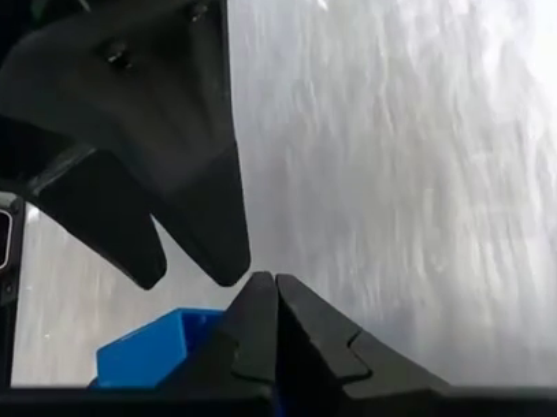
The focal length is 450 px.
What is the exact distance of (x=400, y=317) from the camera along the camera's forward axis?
0.133 meters

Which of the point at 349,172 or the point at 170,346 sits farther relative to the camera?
the point at 349,172

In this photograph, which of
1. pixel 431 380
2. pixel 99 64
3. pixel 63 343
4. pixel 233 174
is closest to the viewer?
pixel 431 380

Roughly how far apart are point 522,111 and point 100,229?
129 mm

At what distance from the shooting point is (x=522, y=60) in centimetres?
12.9

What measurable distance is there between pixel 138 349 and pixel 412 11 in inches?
5.32

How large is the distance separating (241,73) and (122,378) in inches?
5.65

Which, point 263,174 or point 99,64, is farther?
point 263,174

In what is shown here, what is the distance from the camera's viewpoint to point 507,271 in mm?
120

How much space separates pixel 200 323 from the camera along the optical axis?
0.296ft

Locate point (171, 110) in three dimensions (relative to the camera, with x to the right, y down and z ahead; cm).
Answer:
(-2.5, -2.3, 10.1)

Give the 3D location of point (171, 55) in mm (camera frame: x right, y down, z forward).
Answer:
(-25, -35, 100)

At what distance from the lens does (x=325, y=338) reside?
2.78 inches

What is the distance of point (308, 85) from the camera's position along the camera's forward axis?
0.173m

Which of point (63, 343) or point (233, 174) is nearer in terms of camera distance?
point (233, 174)

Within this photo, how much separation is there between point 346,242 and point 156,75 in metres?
0.082

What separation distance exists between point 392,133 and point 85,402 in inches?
5.19

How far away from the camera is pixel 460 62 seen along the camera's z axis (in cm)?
13.9

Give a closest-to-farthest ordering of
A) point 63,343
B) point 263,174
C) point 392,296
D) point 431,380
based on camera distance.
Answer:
1. point 431,380
2. point 392,296
3. point 263,174
4. point 63,343

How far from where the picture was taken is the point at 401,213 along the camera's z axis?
0.140 meters

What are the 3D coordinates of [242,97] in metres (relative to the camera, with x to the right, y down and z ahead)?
(-0.016, -0.048, 0.194)

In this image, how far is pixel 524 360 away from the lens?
0.370 ft
